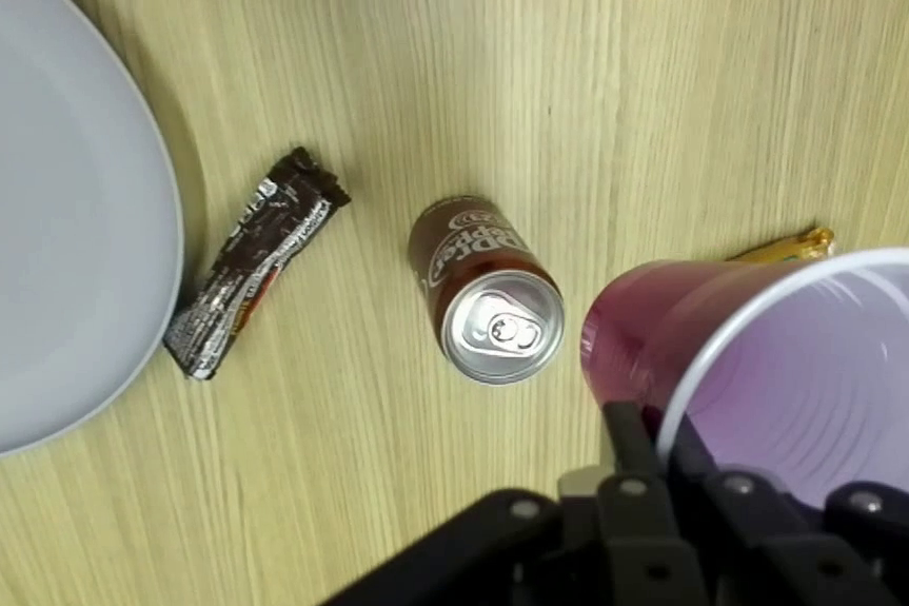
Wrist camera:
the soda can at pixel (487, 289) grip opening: 5.2 centimeters
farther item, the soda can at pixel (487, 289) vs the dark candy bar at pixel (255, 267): the dark candy bar
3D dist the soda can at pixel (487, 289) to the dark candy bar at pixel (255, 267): 13.6 centimeters
